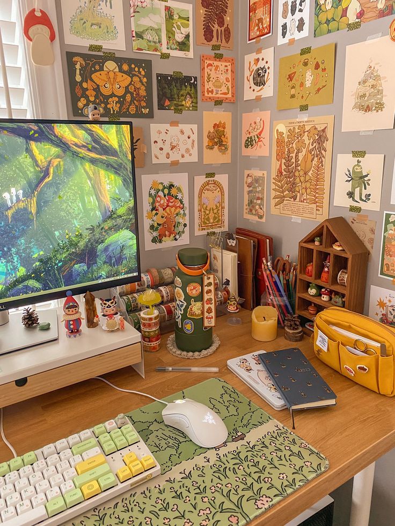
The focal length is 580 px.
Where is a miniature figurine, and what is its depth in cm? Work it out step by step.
Location: (72, 316)
Edges: (69, 290), (74, 337)
Apparent span = √((74 - 69)² + (337 - 290)²) = 47 px
Real span ≈ 9.5 cm
Distance from the camera = focal length · real span / apparent span = 580 · 9.5 / 47 = 117.2 cm
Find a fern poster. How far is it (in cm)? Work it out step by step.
Location: (302, 168)
Edges: (299, 216), (305, 119)
Apparent span = √((305 - 299)² + (216 - 119)²) = 97 px
Real span ≈ 23.2 cm
Distance from the camera = focal length · real span / apparent span = 580 · 23.2 / 97 = 138.7 cm
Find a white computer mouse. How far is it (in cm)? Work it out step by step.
Location: (196, 422)
Edges: (166, 405), (226, 439)
Apparent span = √((226 - 166)² + (439 - 405)²) = 69 px
Real span ≈ 11.8 cm
Distance from the camera = focal length · real span / apparent span = 580 · 11.8 / 69 = 99.2 cm
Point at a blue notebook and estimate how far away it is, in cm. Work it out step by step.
Location: (297, 380)
Edges: (265, 353), (325, 406)
Apparent span = √((325 - 265)² + (406 - 353)²) = 80 px
Real span ≈ 15.6 cm
Distance from the camera = focal length · real span / apparent span = 580 · 15.6 / 80 = 113.1 cm
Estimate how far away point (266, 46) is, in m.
1.43
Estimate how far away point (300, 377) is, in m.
1.13
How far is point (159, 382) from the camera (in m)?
1.17
